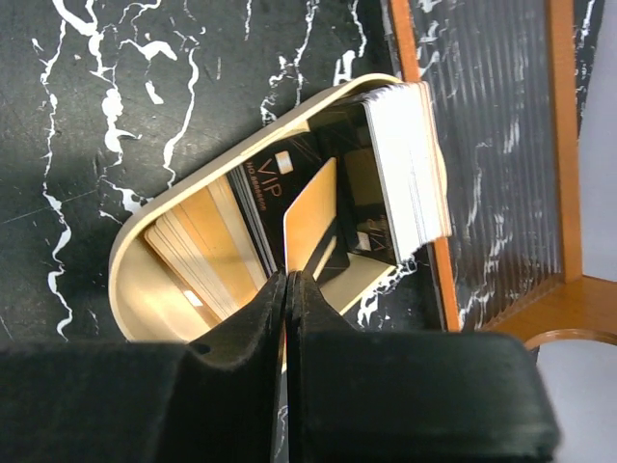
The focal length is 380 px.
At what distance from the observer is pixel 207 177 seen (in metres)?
0.159

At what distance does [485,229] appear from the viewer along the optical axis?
323 millimetres

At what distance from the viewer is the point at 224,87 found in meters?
0.199

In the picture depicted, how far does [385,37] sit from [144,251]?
197 mm

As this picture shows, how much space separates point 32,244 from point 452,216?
0.896ft

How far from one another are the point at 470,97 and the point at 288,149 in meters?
0.173

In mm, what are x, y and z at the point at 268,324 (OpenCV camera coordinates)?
(-10, 21, 89)

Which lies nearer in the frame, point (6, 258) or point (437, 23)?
point (6, 258)

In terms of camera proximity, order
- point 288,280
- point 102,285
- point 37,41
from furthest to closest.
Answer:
point 102,285, point 37,41, point 288,280

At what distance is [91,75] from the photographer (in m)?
0.169

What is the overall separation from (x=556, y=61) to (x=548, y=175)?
9.6 centimetres

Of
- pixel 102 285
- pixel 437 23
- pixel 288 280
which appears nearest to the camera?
pixel 288 280

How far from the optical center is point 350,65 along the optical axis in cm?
23.4

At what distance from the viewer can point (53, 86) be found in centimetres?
16.3

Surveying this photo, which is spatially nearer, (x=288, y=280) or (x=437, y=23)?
(x=288, y=280)

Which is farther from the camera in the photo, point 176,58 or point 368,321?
point 368,321

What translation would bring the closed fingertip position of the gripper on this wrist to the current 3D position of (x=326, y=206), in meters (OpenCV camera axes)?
(0.017, -0.031, 0.049)

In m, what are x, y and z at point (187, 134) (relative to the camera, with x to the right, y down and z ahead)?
(-0.062, -0.051, 0.193)

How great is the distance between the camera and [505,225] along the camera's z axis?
33.5 cm

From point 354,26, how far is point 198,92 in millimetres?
108

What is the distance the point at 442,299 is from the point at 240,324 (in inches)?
8.64

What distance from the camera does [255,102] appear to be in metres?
0.209

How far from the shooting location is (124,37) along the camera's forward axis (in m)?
0.173

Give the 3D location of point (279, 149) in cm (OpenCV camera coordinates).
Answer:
(-1.6, -4.5, 20.0)

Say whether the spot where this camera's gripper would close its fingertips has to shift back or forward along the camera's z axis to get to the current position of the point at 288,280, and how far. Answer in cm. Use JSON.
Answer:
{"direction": "back", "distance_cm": 2.0}

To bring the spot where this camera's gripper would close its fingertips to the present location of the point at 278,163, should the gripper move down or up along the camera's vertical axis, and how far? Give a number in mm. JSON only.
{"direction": "up", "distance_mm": 54}

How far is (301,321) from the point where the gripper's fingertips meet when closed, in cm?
5.9
